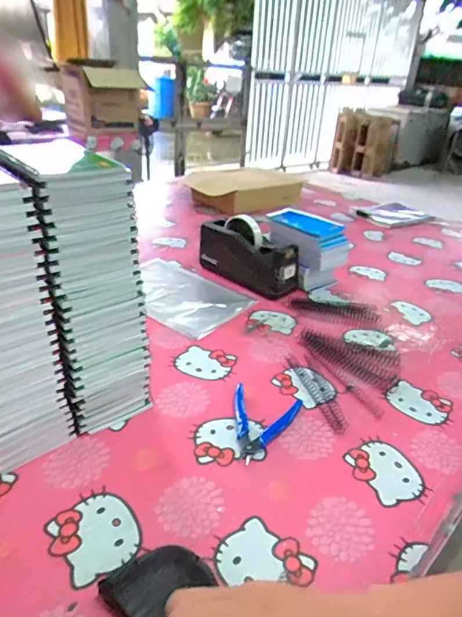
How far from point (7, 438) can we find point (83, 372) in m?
0.093

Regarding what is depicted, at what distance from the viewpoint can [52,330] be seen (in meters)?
0.411

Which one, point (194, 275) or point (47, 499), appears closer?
point (47, 499)

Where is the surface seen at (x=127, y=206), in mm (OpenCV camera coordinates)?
(-99, -98, 428)

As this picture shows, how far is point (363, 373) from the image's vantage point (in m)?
0.635

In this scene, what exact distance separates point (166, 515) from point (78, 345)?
185 mm

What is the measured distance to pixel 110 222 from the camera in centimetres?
42.4

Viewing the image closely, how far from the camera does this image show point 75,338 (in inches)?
17.25

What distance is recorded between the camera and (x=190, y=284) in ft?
2.763

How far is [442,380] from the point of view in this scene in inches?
25.17

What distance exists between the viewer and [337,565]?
39.4cm

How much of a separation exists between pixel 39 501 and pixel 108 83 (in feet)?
6.862

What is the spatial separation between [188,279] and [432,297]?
0.476 m

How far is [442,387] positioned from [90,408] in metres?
0.474

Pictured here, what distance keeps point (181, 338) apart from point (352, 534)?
36.1cm

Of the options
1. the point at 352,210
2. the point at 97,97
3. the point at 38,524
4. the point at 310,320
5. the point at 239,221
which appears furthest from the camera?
the point at 97,97

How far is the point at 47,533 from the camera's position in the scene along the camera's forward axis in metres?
0.397

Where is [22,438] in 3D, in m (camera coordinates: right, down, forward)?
(-0.210, 0.131, 0.448)

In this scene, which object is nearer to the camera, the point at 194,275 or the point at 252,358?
the point at 252,358

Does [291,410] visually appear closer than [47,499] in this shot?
No

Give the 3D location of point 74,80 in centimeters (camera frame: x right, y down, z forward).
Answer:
(-71.9, -104.3, 203.2)

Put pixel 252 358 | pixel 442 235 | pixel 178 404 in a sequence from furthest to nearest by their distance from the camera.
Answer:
1. pixel 442 235
2. pixel 252 358
3. pixel 178 404

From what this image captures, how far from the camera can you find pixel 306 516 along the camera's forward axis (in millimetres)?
433
